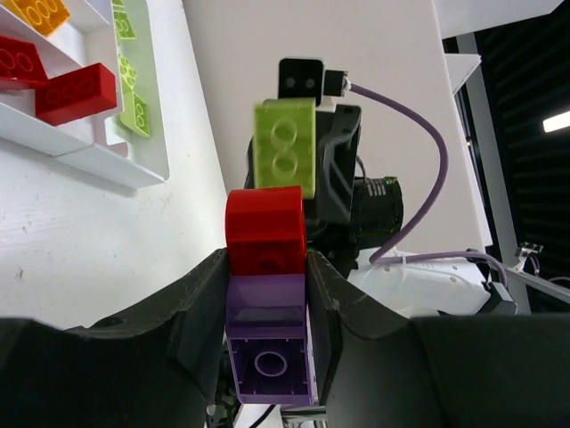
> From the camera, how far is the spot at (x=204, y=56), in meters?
It's roughly 0.82 meters from the lens.
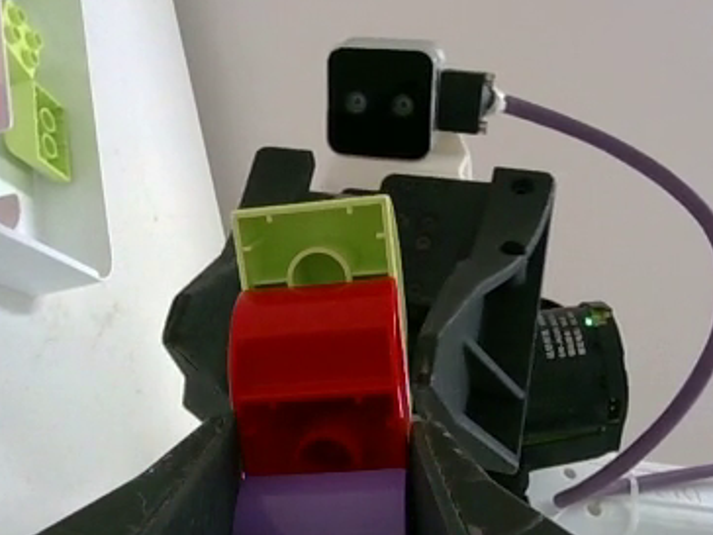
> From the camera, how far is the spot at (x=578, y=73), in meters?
It's roughly 0.79 meters from the lens.
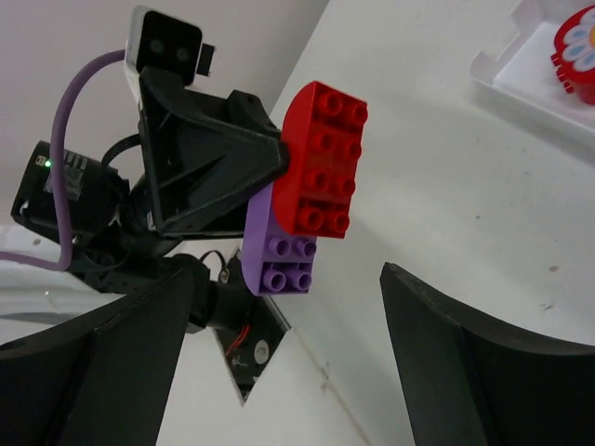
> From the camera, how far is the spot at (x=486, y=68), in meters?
It's roughly 0.32 meters from the lens.
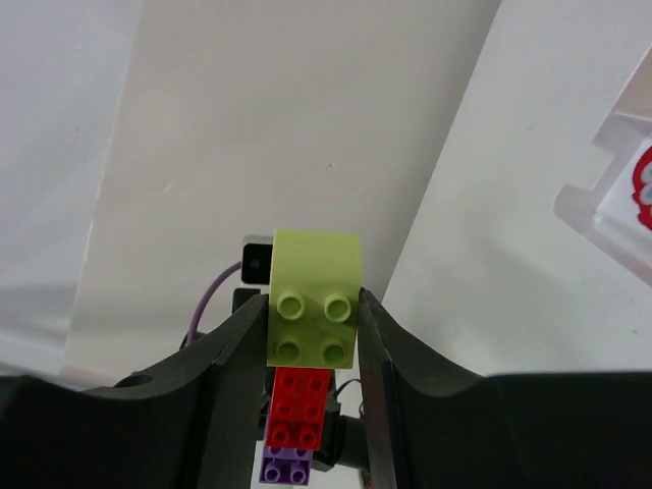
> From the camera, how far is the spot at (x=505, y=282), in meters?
It's roughly 0.40 meters from the lens.
